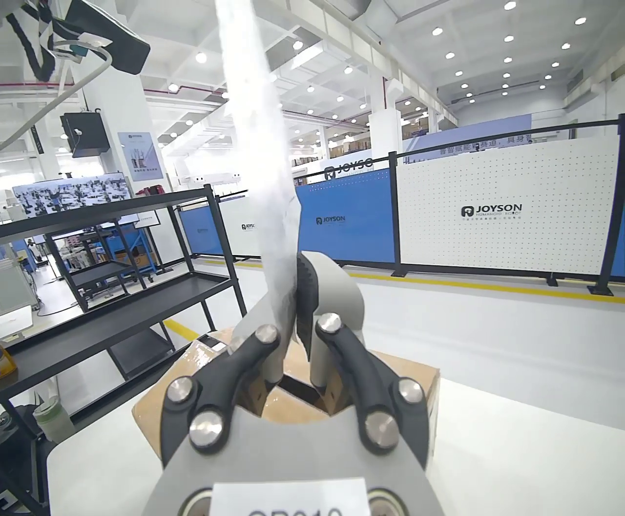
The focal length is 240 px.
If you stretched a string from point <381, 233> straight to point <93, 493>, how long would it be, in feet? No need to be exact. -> About 8 ft
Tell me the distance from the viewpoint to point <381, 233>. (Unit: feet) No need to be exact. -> About 8 ft
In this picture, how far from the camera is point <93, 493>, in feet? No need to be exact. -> About 1 ft
